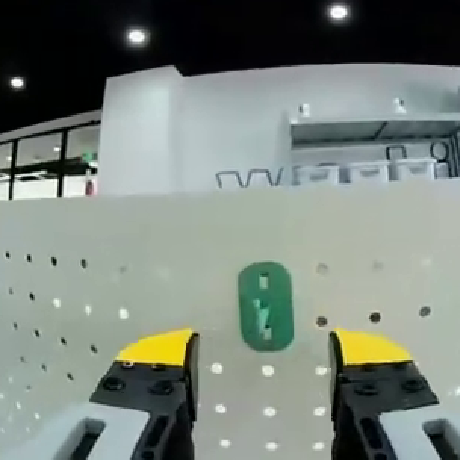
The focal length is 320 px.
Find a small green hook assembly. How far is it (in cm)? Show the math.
Position in the image: (265, 306)
Edge pixels: (237, 308), (292, 304)
Span in pixels = √((292 - 237)² + (308 - 304)²) = 55 px
Real span ≈ 2.6 cm
Depth = focal length · real span / span in pixels = 320 · 2.6 / 55 = 15.1 cm
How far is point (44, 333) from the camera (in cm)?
15.7
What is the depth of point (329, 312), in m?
0.139
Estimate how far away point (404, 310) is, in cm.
13.5
